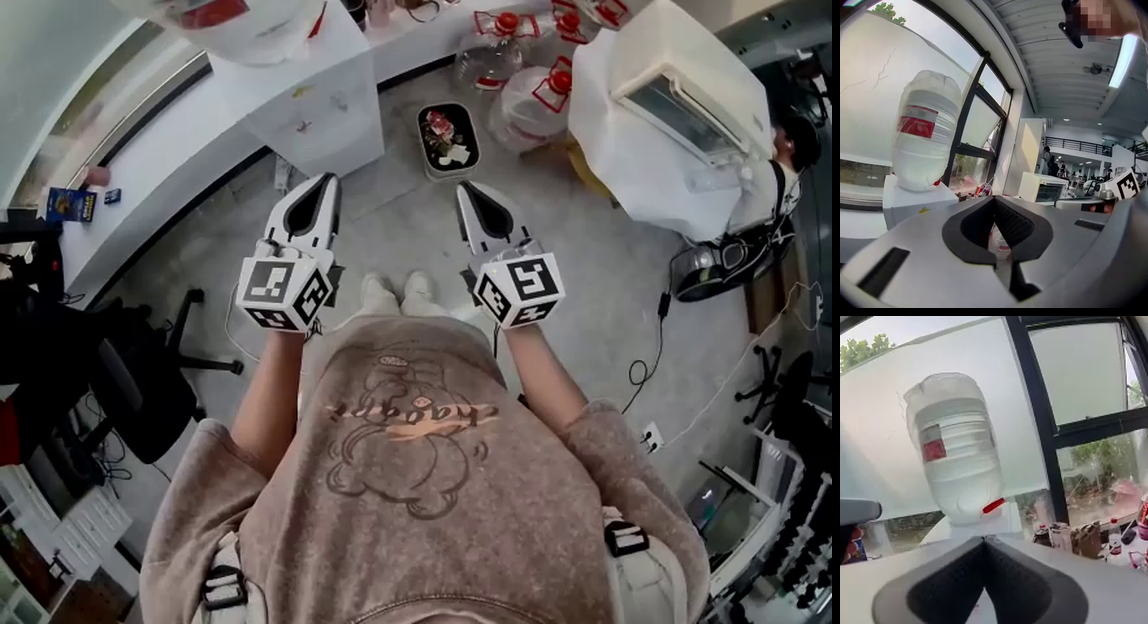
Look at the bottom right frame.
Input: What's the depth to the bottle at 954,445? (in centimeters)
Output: I'd estimate 49.3 cm.
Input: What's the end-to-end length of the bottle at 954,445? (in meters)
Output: 0.456 m end to end.
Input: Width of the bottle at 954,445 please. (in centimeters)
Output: Just about 22.6 cm.
